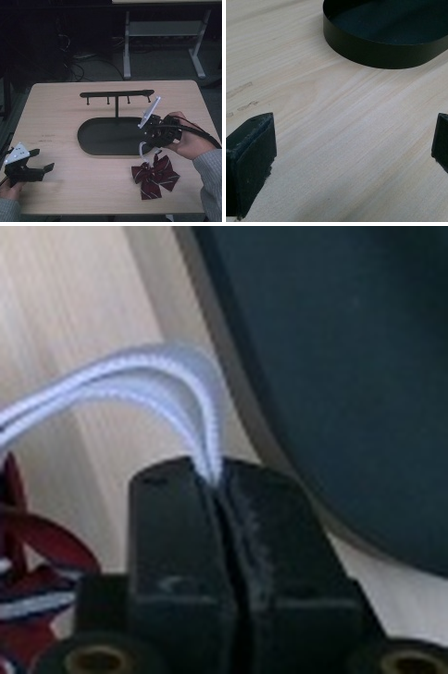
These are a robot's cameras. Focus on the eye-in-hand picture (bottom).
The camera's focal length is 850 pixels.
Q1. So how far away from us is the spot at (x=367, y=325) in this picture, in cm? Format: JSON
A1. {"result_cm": 25.5}

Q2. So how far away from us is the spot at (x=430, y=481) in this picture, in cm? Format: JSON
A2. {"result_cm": 25.6}

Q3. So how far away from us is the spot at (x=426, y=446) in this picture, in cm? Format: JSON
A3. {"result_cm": 25.6}

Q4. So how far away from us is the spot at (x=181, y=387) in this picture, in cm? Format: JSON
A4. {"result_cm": 13.2}

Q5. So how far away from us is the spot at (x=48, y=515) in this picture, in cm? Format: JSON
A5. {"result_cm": 23.8}

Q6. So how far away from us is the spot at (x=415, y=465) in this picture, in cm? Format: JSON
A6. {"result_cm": 25.5}

